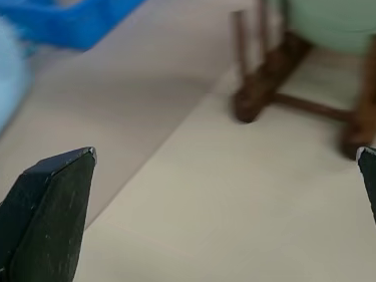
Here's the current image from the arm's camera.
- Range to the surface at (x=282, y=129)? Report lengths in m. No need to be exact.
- About 0.32 meters.
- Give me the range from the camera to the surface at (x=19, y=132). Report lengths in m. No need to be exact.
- The depth is 0.39 meters.
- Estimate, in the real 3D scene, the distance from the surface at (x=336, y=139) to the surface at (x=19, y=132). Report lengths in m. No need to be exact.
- About 0.29 meters, straight-line.
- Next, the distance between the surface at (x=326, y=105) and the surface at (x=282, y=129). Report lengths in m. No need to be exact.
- About 0.05 meters apart.
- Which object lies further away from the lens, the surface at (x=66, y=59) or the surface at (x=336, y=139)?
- My answer is the surface at (x=66, y=59).
